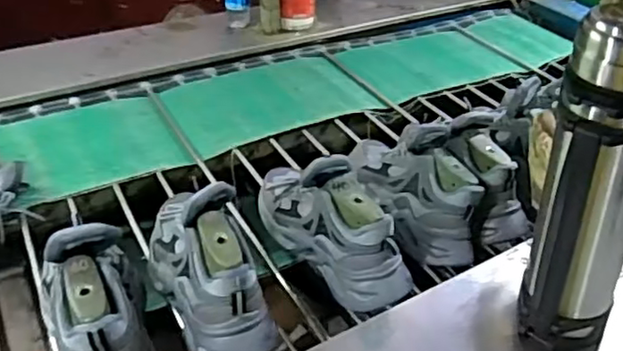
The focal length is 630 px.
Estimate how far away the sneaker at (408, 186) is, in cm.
97.8
